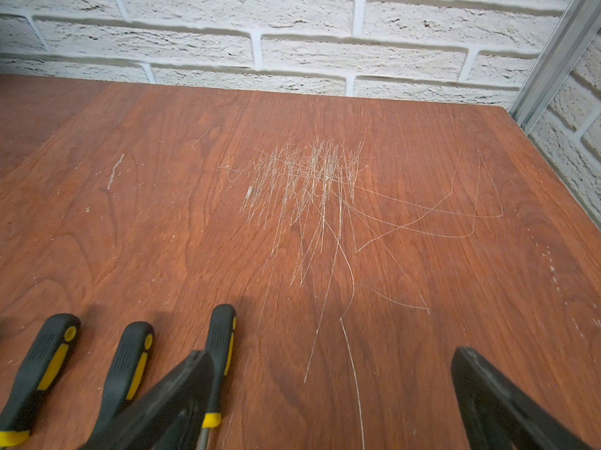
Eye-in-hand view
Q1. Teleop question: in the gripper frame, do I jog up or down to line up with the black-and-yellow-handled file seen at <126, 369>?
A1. down

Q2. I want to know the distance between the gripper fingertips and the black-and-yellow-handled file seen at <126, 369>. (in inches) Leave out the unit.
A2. 4.8

